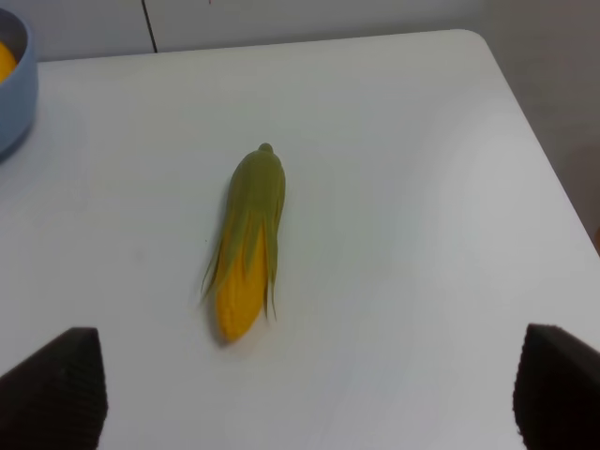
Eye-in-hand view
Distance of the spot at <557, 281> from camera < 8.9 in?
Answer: No.
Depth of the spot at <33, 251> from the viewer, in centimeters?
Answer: 49.5 cm.
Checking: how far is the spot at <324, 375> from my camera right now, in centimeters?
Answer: 41.8 cm.
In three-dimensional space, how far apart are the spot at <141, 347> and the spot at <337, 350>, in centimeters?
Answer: 14.8 cm.
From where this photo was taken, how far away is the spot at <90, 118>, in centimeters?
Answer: 61.0 cm.
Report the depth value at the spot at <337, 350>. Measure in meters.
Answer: 0.431 m.
